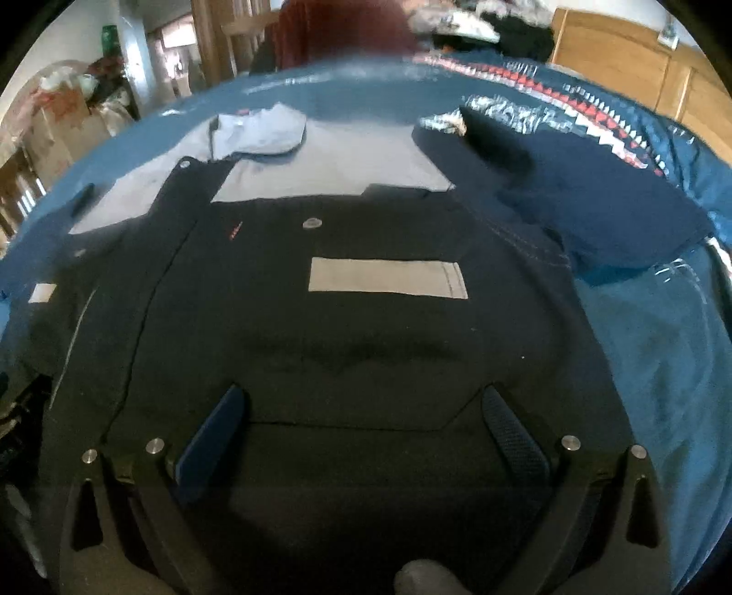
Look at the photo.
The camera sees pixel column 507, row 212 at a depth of 0.15m.
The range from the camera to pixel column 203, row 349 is 0.11m.
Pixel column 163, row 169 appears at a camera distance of 0.23m.
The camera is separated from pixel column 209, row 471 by 0.07m.
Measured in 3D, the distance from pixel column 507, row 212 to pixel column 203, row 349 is 0.19m.
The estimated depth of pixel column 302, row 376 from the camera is 0.11m.
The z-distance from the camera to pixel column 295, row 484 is 0.08m.
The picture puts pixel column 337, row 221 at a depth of 0.16m.
